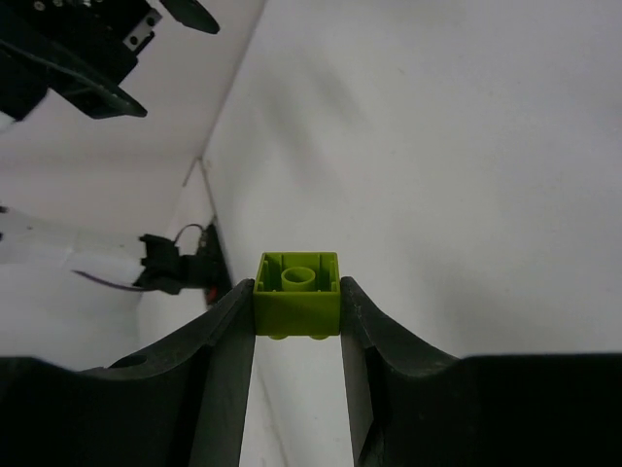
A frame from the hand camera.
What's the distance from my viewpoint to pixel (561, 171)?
25.7cm
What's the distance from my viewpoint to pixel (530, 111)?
27.7cm
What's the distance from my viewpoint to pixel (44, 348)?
108.1cm
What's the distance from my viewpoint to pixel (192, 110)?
78.0cm
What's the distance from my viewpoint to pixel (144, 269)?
60.2cm
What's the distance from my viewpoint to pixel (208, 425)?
7.7cm
